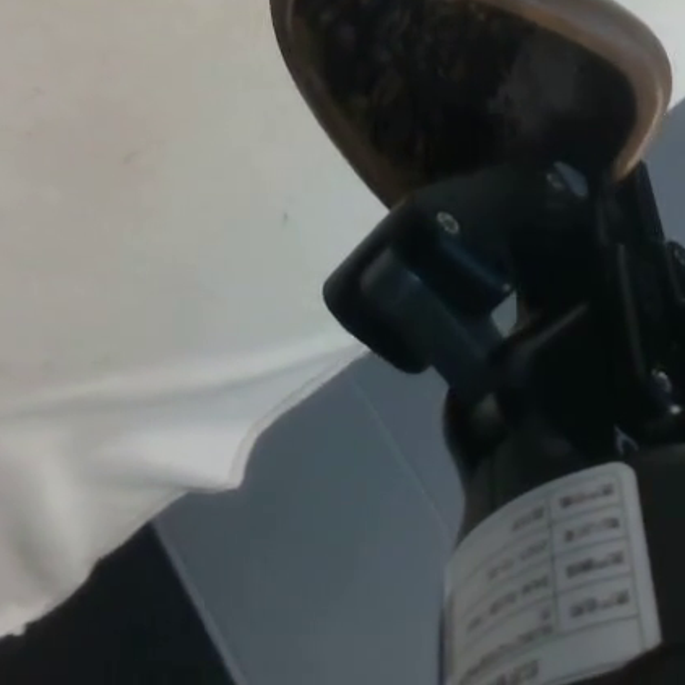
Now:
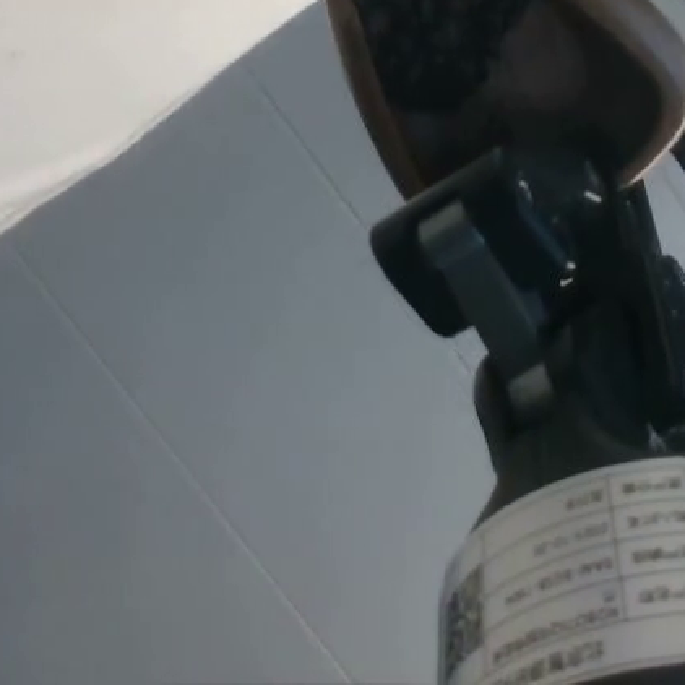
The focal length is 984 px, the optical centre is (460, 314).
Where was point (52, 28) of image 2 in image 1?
[318, 192]
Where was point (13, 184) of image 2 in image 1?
[320, 340]
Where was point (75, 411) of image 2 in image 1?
[416, 568]
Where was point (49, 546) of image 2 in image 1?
out of view
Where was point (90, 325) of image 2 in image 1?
[433, 484]
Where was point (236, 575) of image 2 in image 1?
out of view
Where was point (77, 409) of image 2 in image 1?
[417, 566]
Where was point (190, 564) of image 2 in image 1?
out of view
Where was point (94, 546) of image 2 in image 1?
out of view
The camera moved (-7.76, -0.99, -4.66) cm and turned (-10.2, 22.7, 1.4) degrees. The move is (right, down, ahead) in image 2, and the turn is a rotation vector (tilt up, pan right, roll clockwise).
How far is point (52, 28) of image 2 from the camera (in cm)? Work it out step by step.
Match in image 1: (318, 192)
Lens distortion: small
With the camera's turn undone = (318, 192) rotated by (10.2, -22.7, -1.4) degrees = (-154, -19)
Disparity in x = -154 - 52 = -206 px
Pixels from centre = -154 - 460 = -614 px
Depth = (focal length * move right - pixels from centre * move ahead) / disparity = (984 * (-7.76) - (-614) * (-4.66)) / (-206) = (-7635.84 - 2861.24) / (-206) = -10497.08 / (-206) = 51.0 cm
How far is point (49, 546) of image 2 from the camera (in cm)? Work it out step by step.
Match in image 1: out of view, so can't triangulate
Depth: about 137.7 cm
